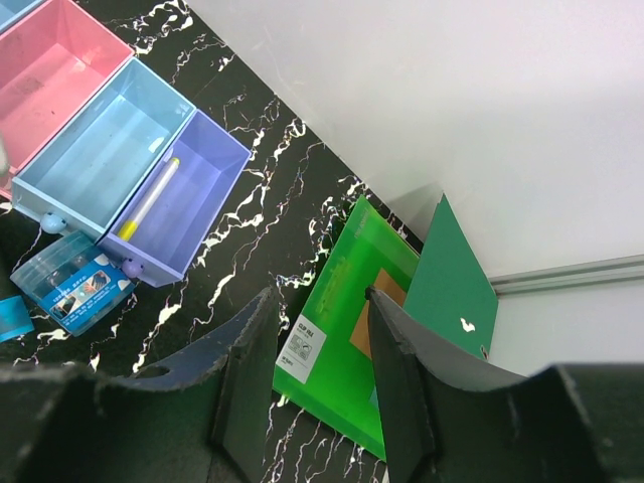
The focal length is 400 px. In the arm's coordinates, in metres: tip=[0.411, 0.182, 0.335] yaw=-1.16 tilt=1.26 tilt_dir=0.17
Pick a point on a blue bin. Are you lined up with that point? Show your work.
Blue bin: at (84, 178)
Going straight down, the gripper lands at: (128, 343)
Error right in the picture ≈ -0.067 m
Error up in the picture ≈ 0.158 m
Picture right, in the arm's axes = (cos(yaw), sin(yaw)) = (cos(-1.16), sin(-1.16)) = (0.399, -0.917)
Picture up, in the arm's axes = (-sin(yaw), cos(yaw)) = (0.917, 0.399)
Move = error right · picture right + error up · picture up = -0.067 · (0.399, -0.917) + 0.158 · (0.917, 0.399) = (0.118, 0.124) m
Goal = tip + move = (0.411, 0.182) + (0.118, 0.124) = (0.529, 0.306) m
Length of the move = √(0.118² + 0.124²) = 0.171 m
Lined up (within 0.02 m)? 0.171 ≥ 0.02, so no
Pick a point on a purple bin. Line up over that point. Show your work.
Purple bin: at (168, 236)
Going straight down, the gripper lands at: (128, 343)
Error right in the picture ≈ 0.023 m
Error up in the picture ≈ 0.114 m
Picture right, in the arm's axes = (cos(yaw), sin(yaw)) = (cos(-1.16), sin(-1.16)) = (0.399, -0.917)
Picture up, in the arm's axes = (-sin(yaw), cos(yaw)) = (0.917, 0.399)
Move = error right · picture right + error up · picture up = 0.023 · (0.399, -0.917) + 0.114 · (0.917, 0.399) = (0.114, 0.024) m
Goal = tip + move = (0.411, 0.182) + (0.114, 0.024) = (0.525, 0.206) m
Length of the move = √(0.114² + 0.024²) = 0.116 m
Lined up before moving (within 0.02 m)? 0.116 ≥ 0.02, so no
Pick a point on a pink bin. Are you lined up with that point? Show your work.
Pink bin: at (58, 55)
Going straight down, the gripper lands at: (128, 343)
Error right in the picture ≈ -0.110 m
Error up in the picture ≈ 0.283 m
Picture right, in the arm's axes = (cos(yaw), sin(yaw)) = (cos(-1.16), sin(-1.16)) = (0.399, -0.917)
Picture up, in the arm's axes = (-sin(yaw), cos(yaw)) = (0.917, 0.399)
Move = error right · picture right + error up · picture up = -0.110 · (0.399, -0.917) + 0.283 · (0.917, 0.399) = (0.216, 0.214) m
Goal = tip + move = (0.411, 0.182) + (0.216, 0.214) = (0.627, 0.396) m
Length of the move = √(0.216² + 0.214²) = 0.304 m
Lined up (within 0.02 m)? 0.304 ≥ 0.02, so no
